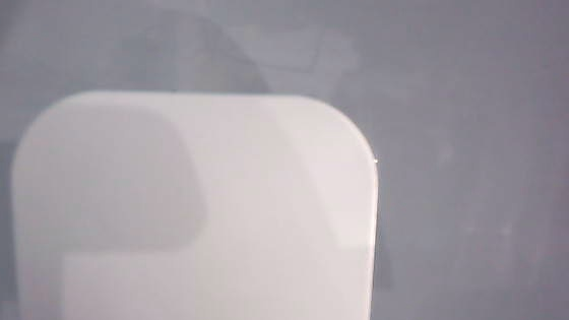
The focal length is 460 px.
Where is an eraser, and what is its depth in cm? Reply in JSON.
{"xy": [194, 249], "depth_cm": 7.9}
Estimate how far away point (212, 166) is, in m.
0.079
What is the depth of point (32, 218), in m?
0.076
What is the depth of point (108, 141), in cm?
7.8
